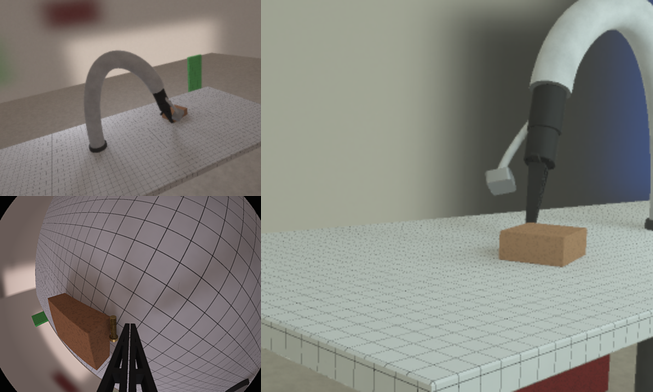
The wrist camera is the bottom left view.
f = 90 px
**Question:** How much larger is the depth of the spot at (92,218) than that of the spot at (165,229), in cm?
**Answer:** Around 2.6cm

**Question:** Is it the case that the bolt at (113,329) is closer to the camera than the box at (81,329)? (Y/N)
**Answer:** N

**Question:** Is the spot at (127,340) or the spot at (139,321) the nearer one?
**Answer:** The spot at (127,340)

**Question:** From the camera's viewpoint, is the spot at (93,226) closer in than the spot at (55,281)? (Y/N)
**Answer:** Y

